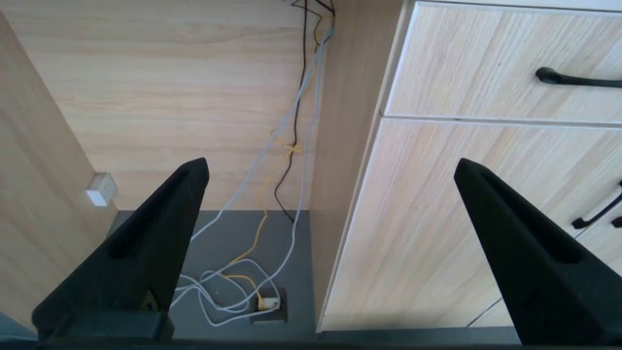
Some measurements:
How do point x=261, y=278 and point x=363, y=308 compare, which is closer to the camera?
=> Point x=363, y=308.
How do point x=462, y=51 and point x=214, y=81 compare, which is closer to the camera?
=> Point x=462, y=51.
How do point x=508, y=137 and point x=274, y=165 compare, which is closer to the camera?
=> Point x=508, y=137.
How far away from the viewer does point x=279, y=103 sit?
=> 0.898 meters.
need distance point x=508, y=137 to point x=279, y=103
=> 0.611 meters.
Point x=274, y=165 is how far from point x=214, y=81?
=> 0.324 meters.
